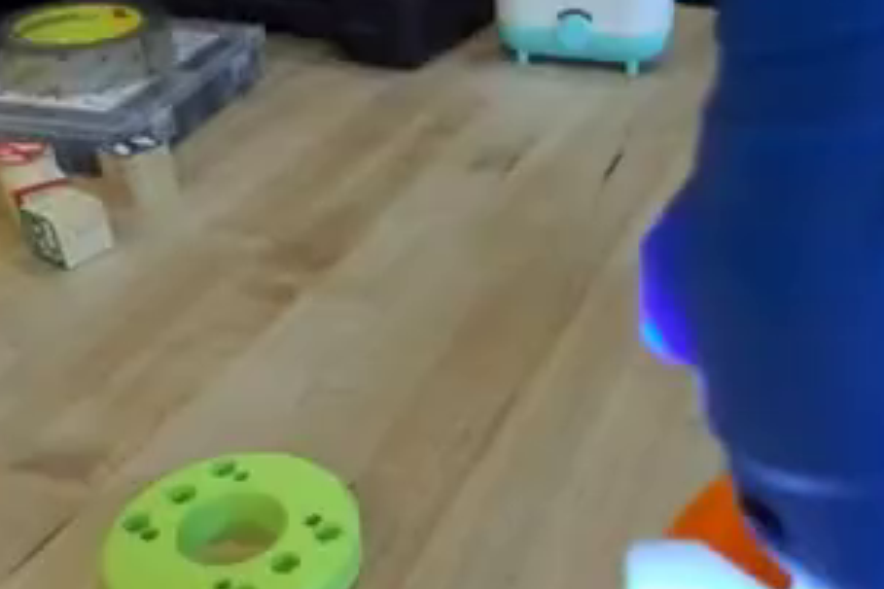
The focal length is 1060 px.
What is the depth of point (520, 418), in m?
0.465
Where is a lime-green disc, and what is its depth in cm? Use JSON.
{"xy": [231, 549], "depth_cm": 39.2}
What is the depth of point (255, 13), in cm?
81.2
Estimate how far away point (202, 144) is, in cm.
68.9
